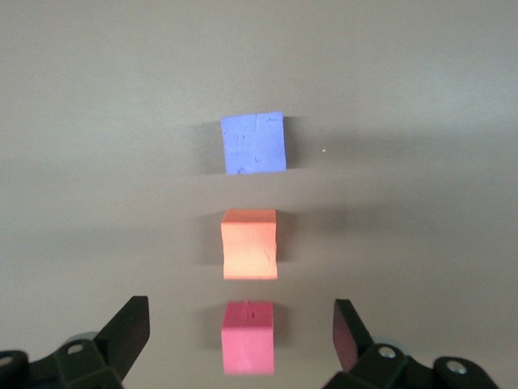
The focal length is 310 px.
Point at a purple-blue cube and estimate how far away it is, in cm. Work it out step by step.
Position in the image: (252, 137)
Edges: (224, 146), (283, 141)
Span in pixels = √((283 - 224)² + (146 - 141)²) = 59 px
Actual span ≈ 6.0 cm
Depth = focal length · actual span / span in pixels = 310 · 6.0 / 59 = 31.5 cm
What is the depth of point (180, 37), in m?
0.349
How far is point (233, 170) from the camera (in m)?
0.320
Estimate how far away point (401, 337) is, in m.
0.421
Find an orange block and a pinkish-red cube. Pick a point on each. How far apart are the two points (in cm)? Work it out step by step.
Orange block: pixel (247, 228), depth ≈ 33.9 cm
Pinkish-red cube: pixel (247, 331), depth ≈ 36.0 cm
Offset in the image plane ≈ 12.0 cm
Depth offset = 36.0 - 33.9 = 2.1 cm
Distance = √(offset in the image plane² + depth offset²) = √(12.0² + 2.1²) = 12.2 cm
